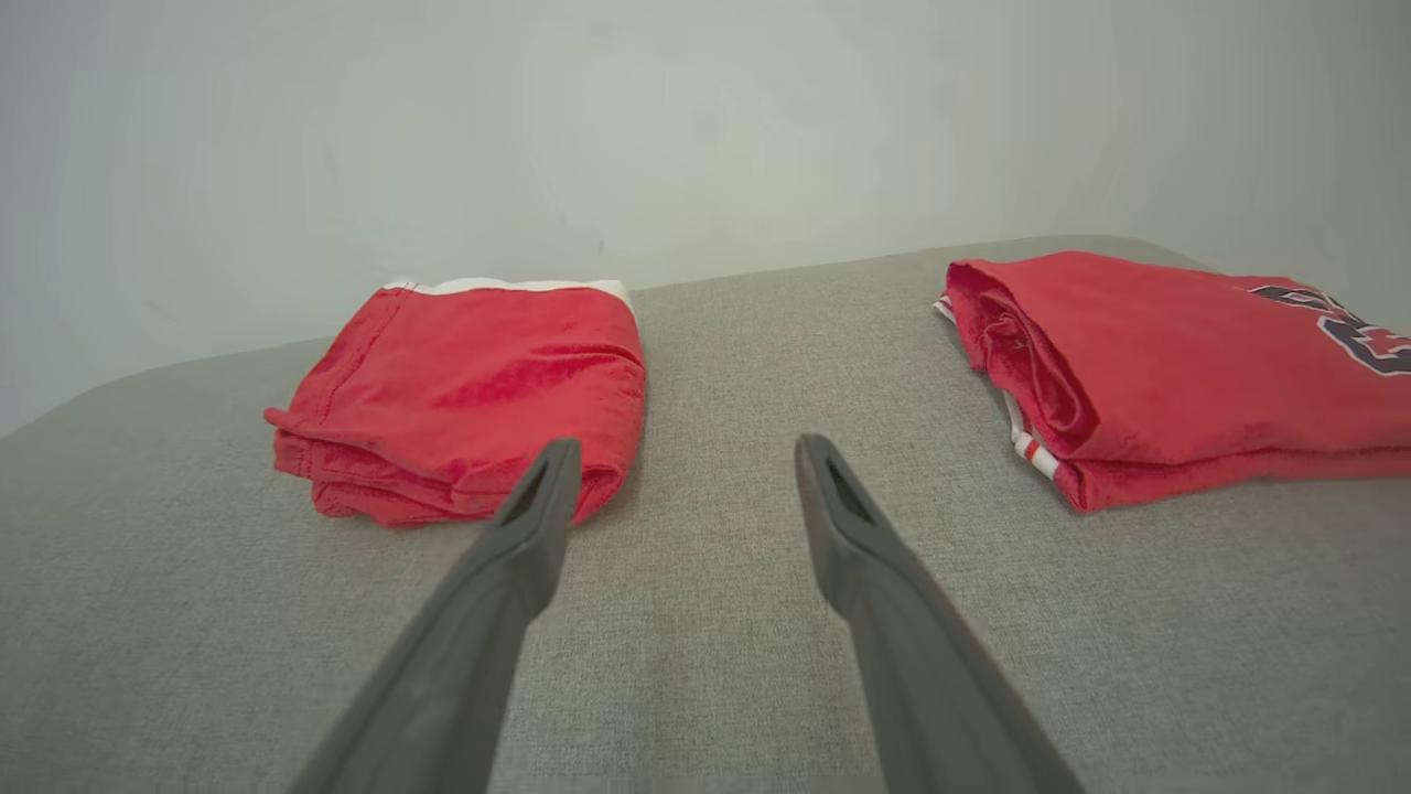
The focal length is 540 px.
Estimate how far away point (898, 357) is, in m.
0.295
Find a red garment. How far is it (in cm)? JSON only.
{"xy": [477, 367], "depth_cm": 26.4}
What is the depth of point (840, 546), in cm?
8.4
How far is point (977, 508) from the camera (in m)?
0.209
